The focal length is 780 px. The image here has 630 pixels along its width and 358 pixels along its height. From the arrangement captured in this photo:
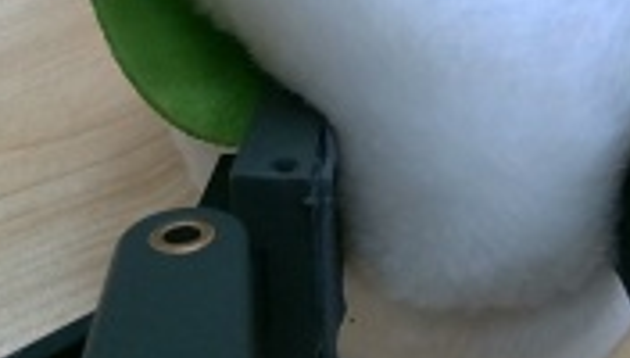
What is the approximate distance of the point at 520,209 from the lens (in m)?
0.088

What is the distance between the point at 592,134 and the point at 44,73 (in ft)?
0.443

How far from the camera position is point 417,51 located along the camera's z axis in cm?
9.0

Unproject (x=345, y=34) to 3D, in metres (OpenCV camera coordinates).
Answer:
(0.003, -0.016, 0.082)

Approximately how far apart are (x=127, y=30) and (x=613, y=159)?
6.1 centimetres

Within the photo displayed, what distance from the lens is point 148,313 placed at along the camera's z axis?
0.065 metres

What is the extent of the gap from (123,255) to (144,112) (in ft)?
0.369

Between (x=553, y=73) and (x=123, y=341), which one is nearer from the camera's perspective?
(x=123, y=341)

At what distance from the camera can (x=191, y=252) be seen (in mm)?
72

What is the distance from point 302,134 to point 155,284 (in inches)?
0.96

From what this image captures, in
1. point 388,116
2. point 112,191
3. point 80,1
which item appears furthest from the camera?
point 80,1

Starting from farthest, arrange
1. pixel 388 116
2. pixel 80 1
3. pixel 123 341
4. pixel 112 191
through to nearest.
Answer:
pixel 80 1 > pixel 112 191 > pixel 388 116 > pixel 123 341

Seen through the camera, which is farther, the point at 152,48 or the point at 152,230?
the point at 152,48

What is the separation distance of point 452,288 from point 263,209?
0.030 m

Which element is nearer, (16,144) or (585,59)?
(585,59)

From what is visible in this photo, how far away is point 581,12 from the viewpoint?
0.087 meters

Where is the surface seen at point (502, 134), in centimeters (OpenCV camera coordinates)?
(2.0, -0.5, 8.2)

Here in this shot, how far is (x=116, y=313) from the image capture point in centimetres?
6.5

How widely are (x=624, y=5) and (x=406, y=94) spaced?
30mm

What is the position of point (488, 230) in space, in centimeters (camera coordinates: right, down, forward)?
(2.0, 0.6, 9.0)

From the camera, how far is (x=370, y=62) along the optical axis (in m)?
0.081

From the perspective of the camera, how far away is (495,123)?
0.270ft

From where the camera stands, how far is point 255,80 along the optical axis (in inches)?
3.87
